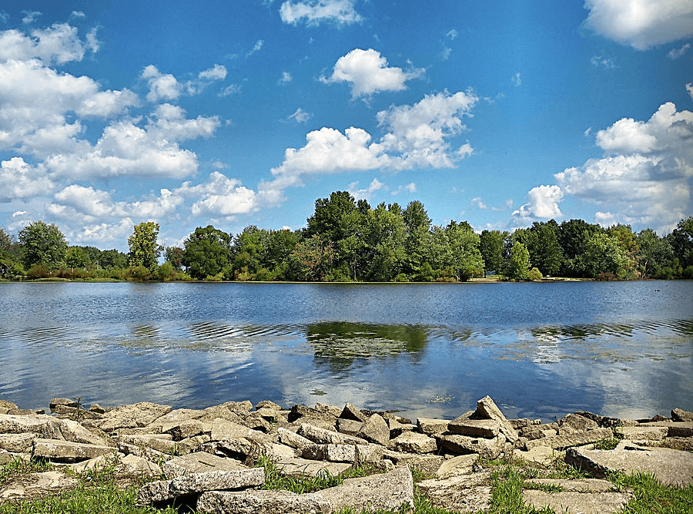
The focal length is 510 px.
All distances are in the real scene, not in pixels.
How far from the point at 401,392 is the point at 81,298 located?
153ft

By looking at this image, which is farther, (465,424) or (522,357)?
(522,357)

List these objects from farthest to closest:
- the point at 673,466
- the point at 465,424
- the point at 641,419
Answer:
the point at 641,419 → the point at 465,424 → the point at 673,466

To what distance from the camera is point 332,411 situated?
37.6ft

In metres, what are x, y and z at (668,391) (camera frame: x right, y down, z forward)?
(9.18, 3.82, 14.48)

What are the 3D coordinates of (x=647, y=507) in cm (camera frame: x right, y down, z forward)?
(307, 255, 518)

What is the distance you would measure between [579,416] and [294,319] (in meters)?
24.6

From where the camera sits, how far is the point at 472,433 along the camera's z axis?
8562 millimetres

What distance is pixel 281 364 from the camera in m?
18.6

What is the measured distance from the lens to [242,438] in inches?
295

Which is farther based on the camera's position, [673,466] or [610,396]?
[610,396]

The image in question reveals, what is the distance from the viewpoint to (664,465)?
6.31 meters

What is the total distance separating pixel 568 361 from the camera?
61.6ft

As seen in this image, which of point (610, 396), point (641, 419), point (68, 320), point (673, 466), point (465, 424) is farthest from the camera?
point (68, 320)

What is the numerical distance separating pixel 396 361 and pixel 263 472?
13778 millimetres

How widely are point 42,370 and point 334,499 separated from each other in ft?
52.3

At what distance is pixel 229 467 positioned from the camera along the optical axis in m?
6.32

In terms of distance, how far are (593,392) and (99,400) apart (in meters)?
13.7

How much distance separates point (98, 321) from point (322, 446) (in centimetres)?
2934

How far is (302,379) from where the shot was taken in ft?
53.4

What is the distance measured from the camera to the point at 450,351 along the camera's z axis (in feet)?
69.5

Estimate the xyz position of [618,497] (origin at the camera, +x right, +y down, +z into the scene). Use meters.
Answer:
(2.90, 2.56, 5.41)
